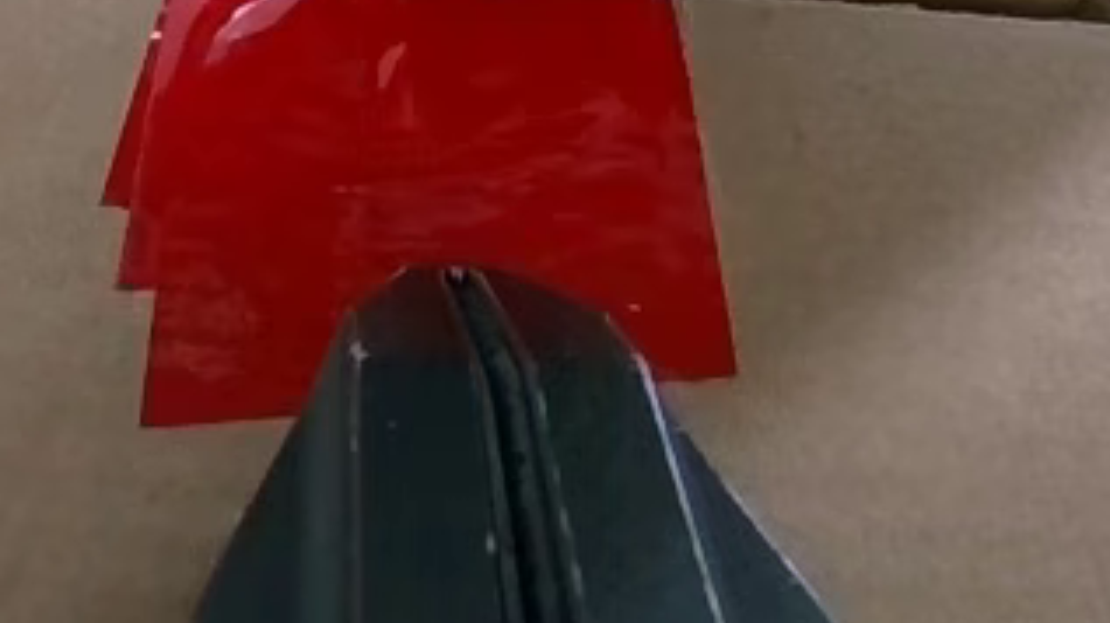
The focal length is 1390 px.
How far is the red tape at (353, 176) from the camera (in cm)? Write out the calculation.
Physical span ~ 4.9 cm
Opposite edges: (106, 199), (699, 144)
Apparent span = sqrt((699 - 106)**2 + (199 - 144)**2) = 596 px
Distance = focal length * physical span / apparent span = 1390 * 4.9 / 596 = 11.4 cm
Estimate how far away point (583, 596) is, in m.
0.06
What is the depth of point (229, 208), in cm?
10.9
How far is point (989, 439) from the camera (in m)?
0.10
